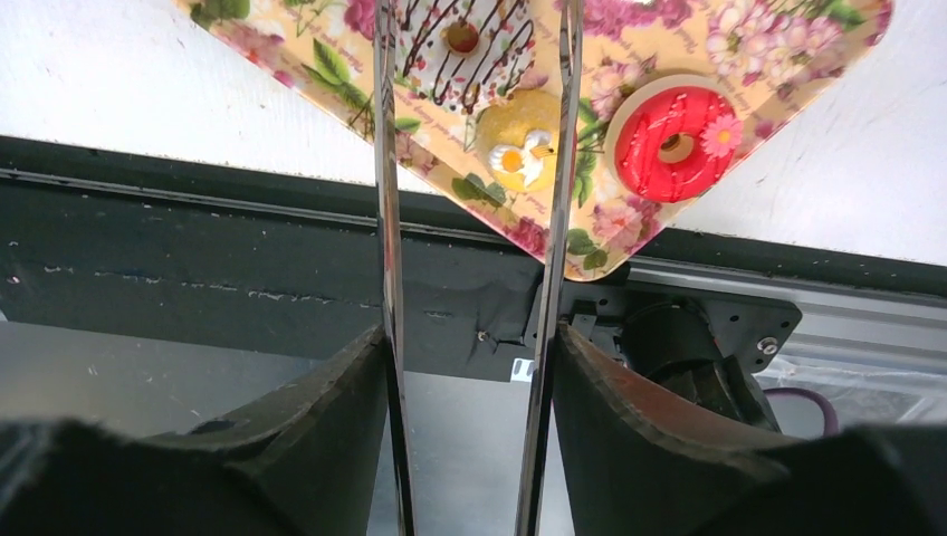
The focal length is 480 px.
From the wrist camera's view, on which side of the gripper, left or right, could another object sit while sharing the red donut's side?
right
If you listed the objects in the order a Hebrew reader scans a line, which comes last, the yellow sweet or the red donut?
the yellow sweet
